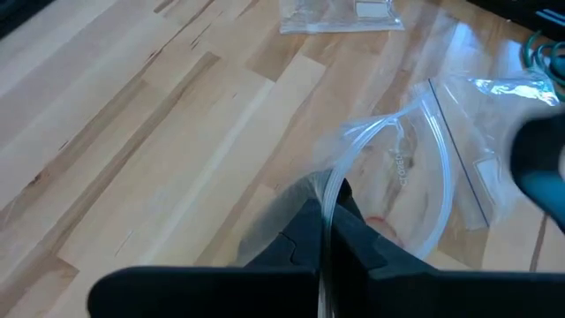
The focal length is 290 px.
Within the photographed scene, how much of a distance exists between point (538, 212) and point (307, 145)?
0.25 meters

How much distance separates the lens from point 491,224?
0.927 ft

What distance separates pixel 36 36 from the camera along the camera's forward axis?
0.30 metres

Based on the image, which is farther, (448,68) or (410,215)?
(448,68)

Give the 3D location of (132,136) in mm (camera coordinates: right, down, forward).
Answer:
(-147, -24, 275)

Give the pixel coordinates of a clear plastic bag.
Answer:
[415, 181]

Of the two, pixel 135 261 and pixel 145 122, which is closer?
pixel 135 261

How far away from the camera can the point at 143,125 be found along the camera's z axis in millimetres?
281

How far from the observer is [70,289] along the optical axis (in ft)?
0.73

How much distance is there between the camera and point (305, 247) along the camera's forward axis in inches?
2.60

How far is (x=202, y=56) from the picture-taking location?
320 millimetres

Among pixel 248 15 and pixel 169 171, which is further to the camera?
pixel 248 15

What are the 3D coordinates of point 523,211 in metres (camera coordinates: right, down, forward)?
(0.246, 0.052, 0.292)

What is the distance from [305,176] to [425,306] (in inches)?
9.61

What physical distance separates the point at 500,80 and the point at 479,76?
27 mm

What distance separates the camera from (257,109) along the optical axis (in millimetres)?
303

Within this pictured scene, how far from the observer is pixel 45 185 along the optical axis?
249 mm

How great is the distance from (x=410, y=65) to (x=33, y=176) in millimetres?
412
